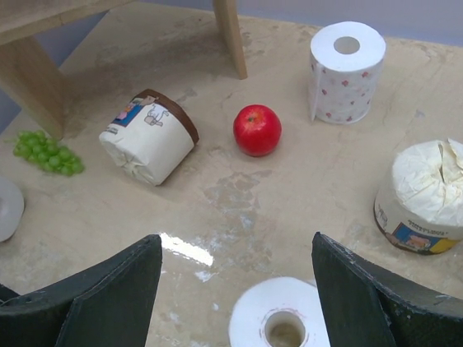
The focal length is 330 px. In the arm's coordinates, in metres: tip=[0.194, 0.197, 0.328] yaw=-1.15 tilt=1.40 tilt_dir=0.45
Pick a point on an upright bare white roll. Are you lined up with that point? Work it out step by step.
Upright bare white roll: at (281, 335)
Going straight down, the gripper lands at: (272, 319)
Error right in the image ≈ 0.007 m
Error up in the image ≈ -0.014 m
Image right, in the arm's axes = (cos(yaw), sin(yaw)) = (cos(-1.15), sin(-1.15)) = (0.408, -0.913)
Image up, in the arm's axes = (-sin(yaw), cos(yaw)) = (0.913, 0.408)
Move = error right × image right + error up × image up = 0.007 × (0.408, -0.913) + (-0.014) × (0.913, 0.408) = (-0.010, -0.012) m
Goal = tip + move = (0.194, 0.197) + (-0.010, -0.012) = (0.184, 0.185) m
Distance to move = √((-0.010)² + (-0.012)²) = 0.016 m
Lined up (within 0.02 m)? 0.016 < 0.02, so yes
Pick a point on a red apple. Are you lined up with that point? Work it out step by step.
Red apple: at (256, 129)
Going straight down, the gripper lands at: (272, 319)
Error right in the image ≈ -0.013 m
Error up in the image ≈ 0.280 m
Image right, in the arm's axes = (cos(yaw), sin(yaw)) = (cos(-1.15), sin(-1.15)) = (0.408, -0.913)
Image up, in the arm's axes = (-sin(yaw), cos(yaw)) = (0.913, 0.408)
Move = error right × image right + error up × image up = -0.013 × (0.408, -0.913) + 0.280 × (0.913, 0.408) = (0.250, 0.126) m
Goal = tip + move = (0.194, 0.197) + (0.250, 0.126) = (0.444, 0.323) m
Distance to move = √(0.250² + 0.126²) = 0.280 m
Lined up (within 0.02 m)? 0.280 ≥ 0.02, so no
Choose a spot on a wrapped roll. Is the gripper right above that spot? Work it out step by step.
Wrapped roll: at (149, 136)
Going straight down, the gripper lands at: (272, 319)
Error right in the image ≈ -0.167 m
Error up in the image ≈ 0.261 m
Image right, in the arm's axes = (cos(yaw), sin(yaw)) = (cos(-1.15), sin(-1.15)) = (0.408, -0.913)
Image up, in the arm's axes = (-sin(yaw), cos(yaw)) = (0.913, 0.408)
Move = error right × image right + error up × image up = -0.167 × (0.408, -0.913) + 0.261 × (0.913, 0.408) = (0.170, 0.259) m
Goal = tip + move = (0.194, 0.197) + (0.170, 0.259) = (0.364, 0.456) m
Distance to move = √(0.170² + 0.259²) = 0.310 m
Lined up (within 0.02 m)? 0.310 ≥ 0.02, so no
